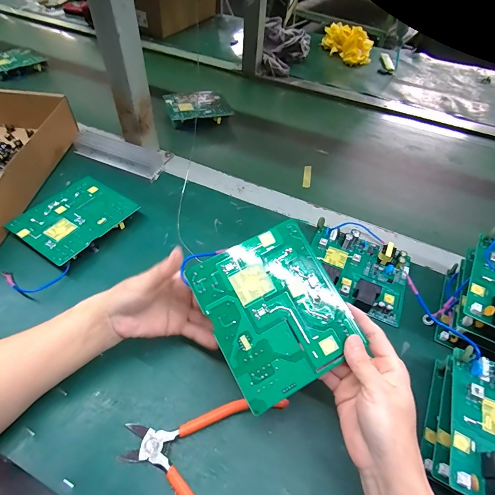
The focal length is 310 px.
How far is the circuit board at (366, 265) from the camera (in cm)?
39.7
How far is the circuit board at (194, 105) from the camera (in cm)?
66.3
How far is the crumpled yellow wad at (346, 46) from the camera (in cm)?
90.7
